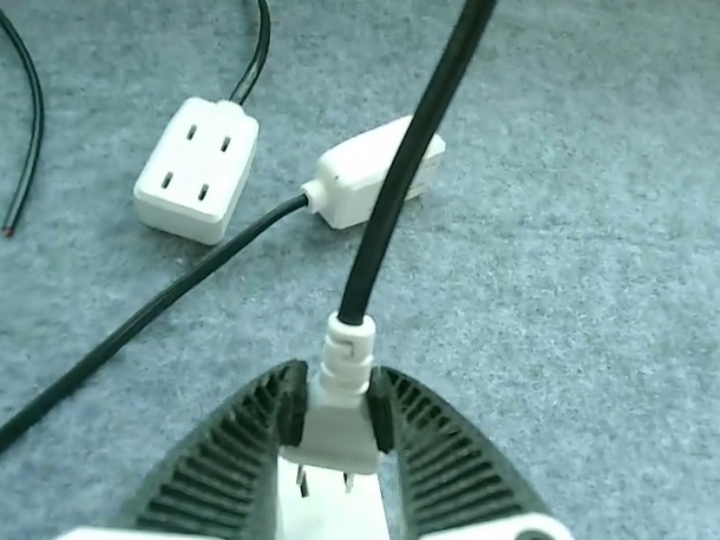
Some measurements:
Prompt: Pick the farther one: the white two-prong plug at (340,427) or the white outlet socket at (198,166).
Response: the white outlet socket

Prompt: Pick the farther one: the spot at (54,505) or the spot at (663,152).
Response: the spot at (663,152)

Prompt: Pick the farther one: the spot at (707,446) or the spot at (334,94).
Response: the spot at (334,94)

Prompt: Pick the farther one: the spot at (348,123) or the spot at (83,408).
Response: the spot at (348,123)

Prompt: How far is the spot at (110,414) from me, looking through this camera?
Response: approx. 0.159 m

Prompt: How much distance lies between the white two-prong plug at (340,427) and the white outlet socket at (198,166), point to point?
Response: approx. 0.106 m

